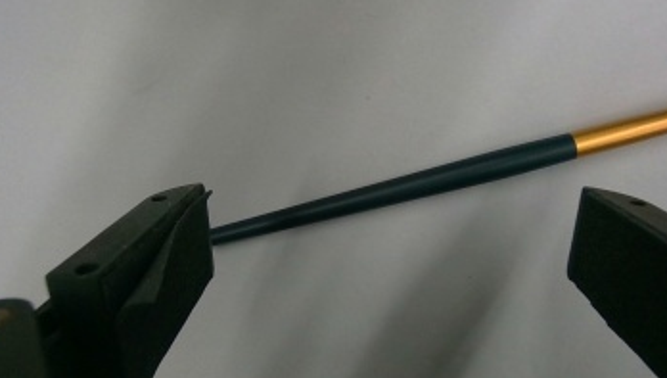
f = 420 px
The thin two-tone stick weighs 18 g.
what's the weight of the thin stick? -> The thin stick weighs 18 g.
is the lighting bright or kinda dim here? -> It's fairly dim, with soft shadows across the pale surface.
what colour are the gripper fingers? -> The gripper fingers are black.
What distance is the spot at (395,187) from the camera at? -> ~11.6 centimeters.
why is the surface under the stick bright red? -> It isn't red; the surface is a pale grey or off-white.
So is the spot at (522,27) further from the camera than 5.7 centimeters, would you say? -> Yes.
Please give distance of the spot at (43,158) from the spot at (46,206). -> ~1.5 centimeters.
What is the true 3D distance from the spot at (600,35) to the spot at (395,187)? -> ~7.0 centimeters.
